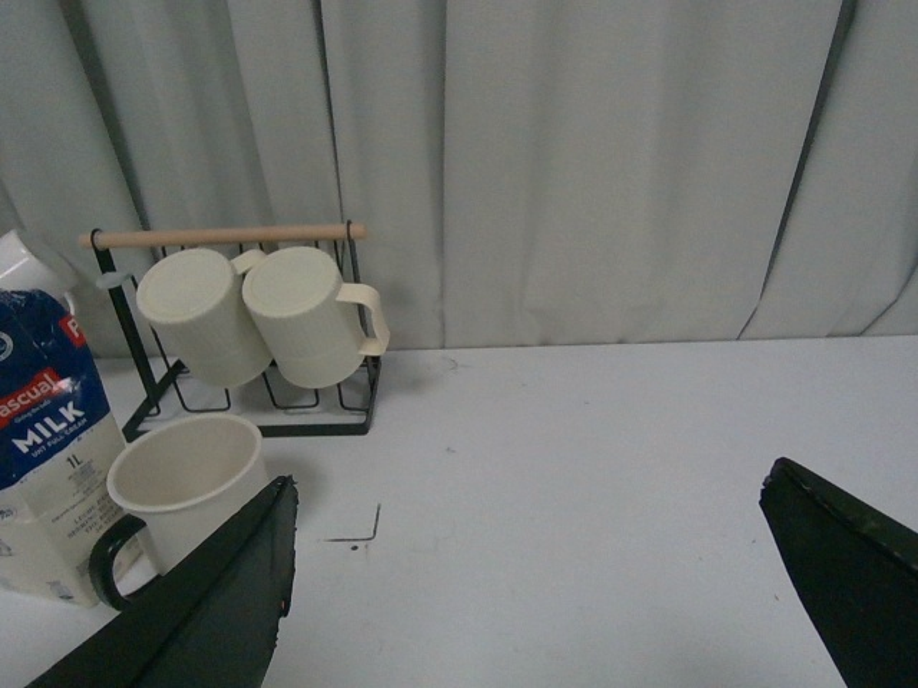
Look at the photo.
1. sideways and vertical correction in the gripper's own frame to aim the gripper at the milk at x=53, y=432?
Left: 9.4 inches, down: 5.2 inches.
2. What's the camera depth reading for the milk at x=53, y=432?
~12.7 inches.
